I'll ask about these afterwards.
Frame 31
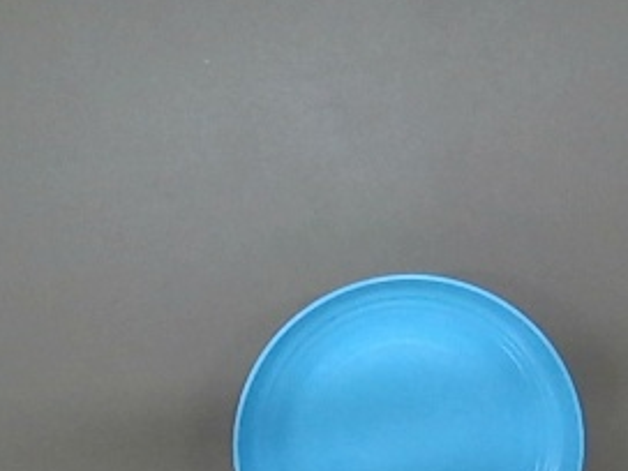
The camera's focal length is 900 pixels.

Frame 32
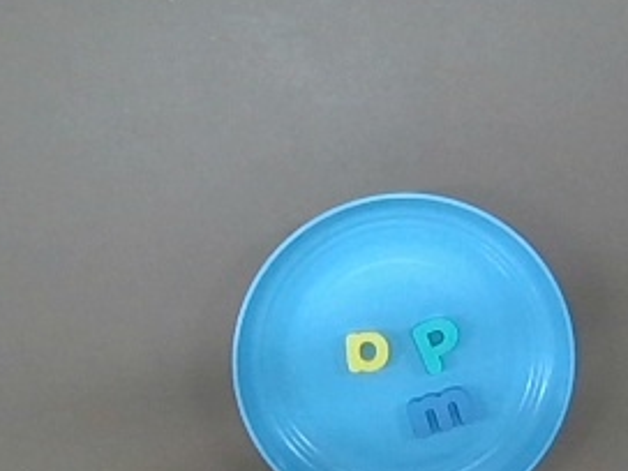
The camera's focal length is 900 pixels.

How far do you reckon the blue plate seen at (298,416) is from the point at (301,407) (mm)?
About 6 mm, straight-line.
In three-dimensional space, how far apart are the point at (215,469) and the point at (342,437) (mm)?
roughly 82 mm
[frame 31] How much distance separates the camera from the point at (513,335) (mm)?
The depth is 498 mm.
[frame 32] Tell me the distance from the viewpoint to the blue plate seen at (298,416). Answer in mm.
About 528 mm from the camera.
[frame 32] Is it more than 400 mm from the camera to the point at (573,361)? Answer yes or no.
Yes
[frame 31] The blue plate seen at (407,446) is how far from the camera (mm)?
The blue plate seen at (407,446) sits about 511 mm away.
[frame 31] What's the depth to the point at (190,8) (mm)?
The camera is 519 mm from the point at (190,8).
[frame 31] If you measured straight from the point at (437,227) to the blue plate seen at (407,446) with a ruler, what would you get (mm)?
About 128 mm.
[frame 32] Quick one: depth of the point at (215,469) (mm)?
The depth is 542 mm.
